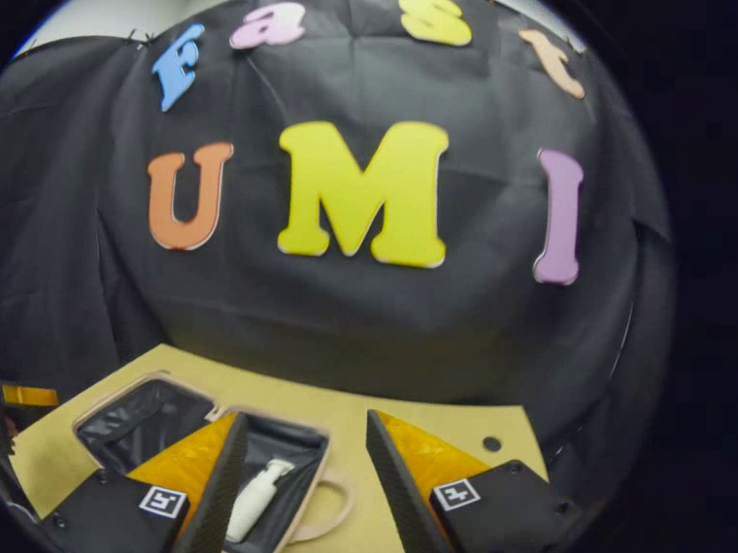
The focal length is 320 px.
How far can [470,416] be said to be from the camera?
664 mm

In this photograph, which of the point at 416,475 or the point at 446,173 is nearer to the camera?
the point at 416,475

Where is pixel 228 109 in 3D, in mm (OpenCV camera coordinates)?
(-340, -539, 700)

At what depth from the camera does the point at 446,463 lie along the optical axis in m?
0.092

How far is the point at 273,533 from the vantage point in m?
0.267

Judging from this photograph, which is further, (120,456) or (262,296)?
(262,296)

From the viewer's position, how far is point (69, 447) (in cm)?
30.9

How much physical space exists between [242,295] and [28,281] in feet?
2.217

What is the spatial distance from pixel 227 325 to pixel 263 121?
63.2 cm

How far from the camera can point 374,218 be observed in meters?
0.678

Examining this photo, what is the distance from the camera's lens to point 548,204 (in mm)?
586

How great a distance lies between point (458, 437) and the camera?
1.922 ft

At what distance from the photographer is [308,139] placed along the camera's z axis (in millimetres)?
677

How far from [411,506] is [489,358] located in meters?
0.682

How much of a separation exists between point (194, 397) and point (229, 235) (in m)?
0.467

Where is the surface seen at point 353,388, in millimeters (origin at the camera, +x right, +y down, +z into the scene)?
(-29, 322, 771)

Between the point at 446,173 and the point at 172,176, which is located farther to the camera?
the point at 172,176
